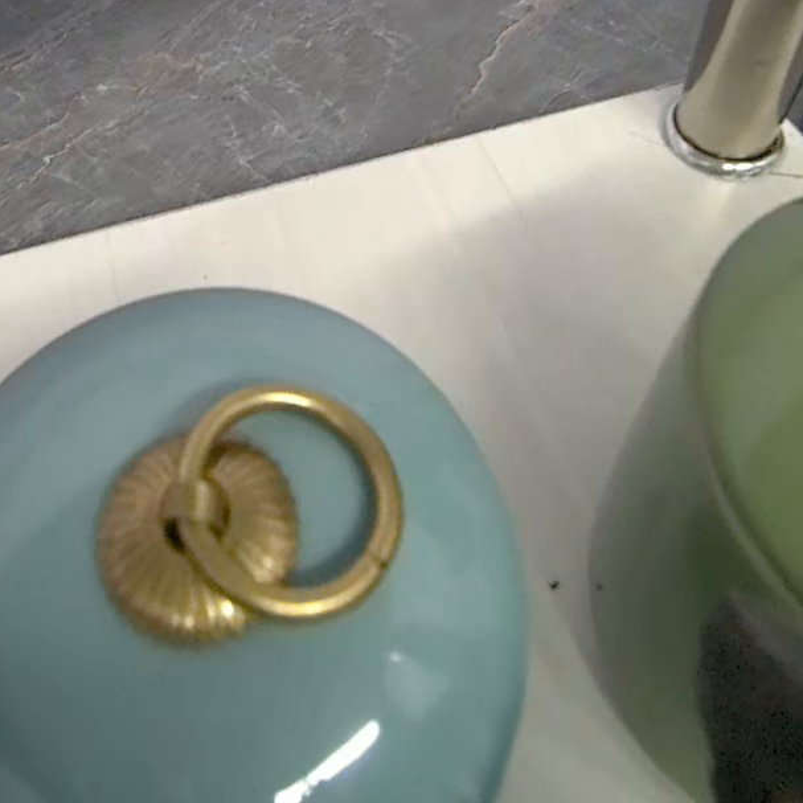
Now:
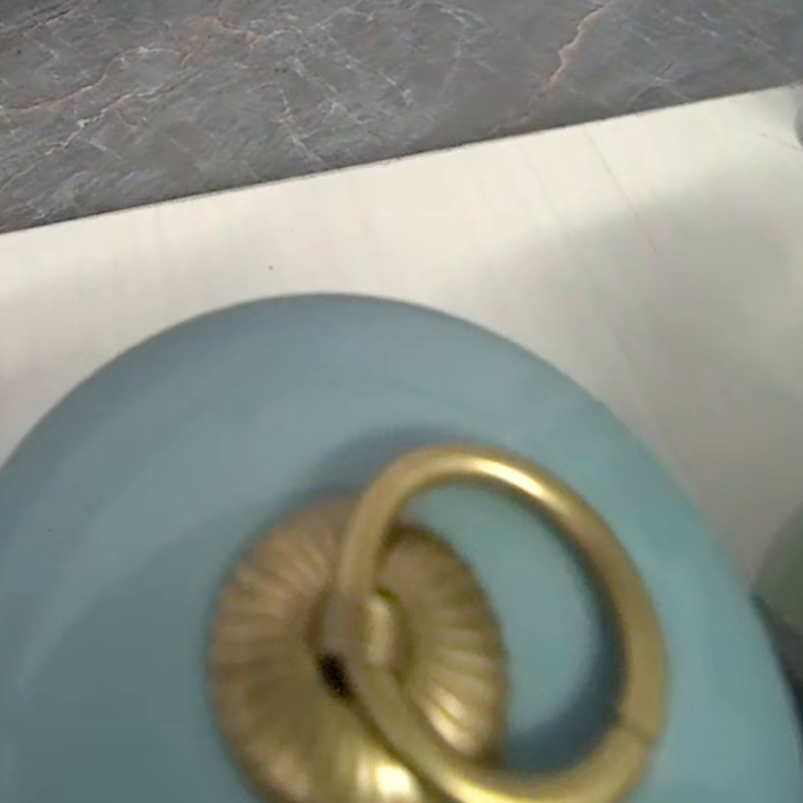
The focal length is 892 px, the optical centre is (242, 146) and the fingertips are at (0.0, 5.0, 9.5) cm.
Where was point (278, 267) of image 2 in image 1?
[210, 276]
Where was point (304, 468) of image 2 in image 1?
[166, 410]
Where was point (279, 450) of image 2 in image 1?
[150, 400]
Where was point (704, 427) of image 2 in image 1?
[571, 389]
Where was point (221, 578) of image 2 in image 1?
[107, 487]
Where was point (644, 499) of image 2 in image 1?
[415, 415]
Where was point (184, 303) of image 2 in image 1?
[110, 305]
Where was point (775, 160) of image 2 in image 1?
[640, 155]
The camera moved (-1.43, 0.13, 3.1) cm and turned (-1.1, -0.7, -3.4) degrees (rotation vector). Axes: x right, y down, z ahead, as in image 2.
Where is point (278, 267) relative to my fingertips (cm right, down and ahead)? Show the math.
Match in image 1: (210, 276)
Lens distortion: small
With the camera's turn undone = (210, 276) rotated by (1.1, 0.7, 3.4) degrees = (214, 257)
Shift in x = 214 - 278 = -64 px
Pixels from centre = 214 - 242 = -28 px
Depth = (focal length * move right - pixels from centre * move ahead) / shift = (892 * (-1.43) - (-28) * 3.1) / (-64) = (-1275.56 - (-86.8)) / (-64) = -1188.76 / (-64) = 18.6 cm
Right of the camera = (x - centre x) * depth / focal length = (278 - 242) * 18.6 / 892 = 0.8 cm
Down from the camera = (y - centre y) * depth / focal length = (267 - 146) * 18.6 / 892 = 2.5 cm
Offset = (right, down, depth) - fingertips = (0.8, 2.5, 18.6) - (0.0, 5.0, 9.5) = (0.8, -2.5, 9.1) cm
Would the fingertips close on that exact spot? no
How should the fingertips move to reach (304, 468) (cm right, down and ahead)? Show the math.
Match in image 1: (166, 410)
Lens distortion: small
With the camera's turn undone = (166, 410) rotated by (1.1, 0.7, 3.4) degrees = (162, 387)
Shift in x = 162 - 304 = -142 px
Pixels from centre = 162 - 242 = -80 px
Depth = (focal length * move right - pixels from centre * move ahead) / shift = (892 * (-1.43) - (-80) * 3.1) / (-142) = (-1275.56 - (-248)) / (-142) = -1027.56 / (-142) = 7.2 cm
Right of the camera = (x - centre x) * depth / focal length = (304 - 242) * 7.2 / 892 = 0.5 cm
Down from the camera = (y - centre y) * depth / focal length = (468 - 146) * 7.2 / 892 = 2.6 cm
Offset = (right, down, depth) - fingertips = (0.5, 2.6, 7.2) - (0.0, 5.0, 9.5) = (0.5, -2.4, -2.3) cm
Would the fingertips close on that exact spot? no
